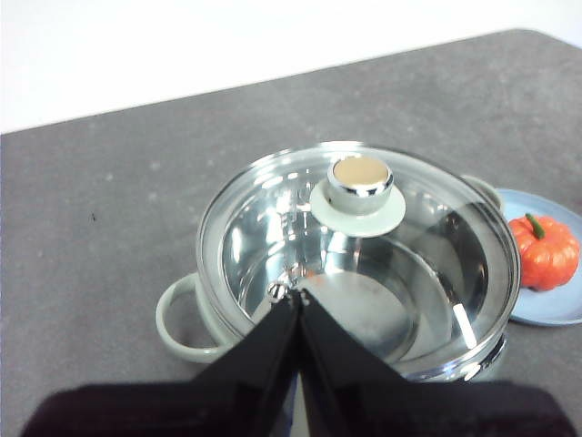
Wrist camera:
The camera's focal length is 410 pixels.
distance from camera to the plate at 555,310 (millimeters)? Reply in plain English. In this image, the depth of the plate at 555,310 is roughly 420 mm.
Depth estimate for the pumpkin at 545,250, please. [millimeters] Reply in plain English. From the viewpoint of this photo, the pumpkin at 545,250 is 411 mm away.
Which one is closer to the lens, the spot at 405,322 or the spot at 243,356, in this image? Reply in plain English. The spot at 405,322 and the spot at 243,356 differ in depth, and the closer of them is the spot at 243,356.
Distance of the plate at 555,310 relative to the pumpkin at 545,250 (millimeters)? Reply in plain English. Going straight from the pumpkin at 545,250 to the plate at 555,310 covers 64 mm.
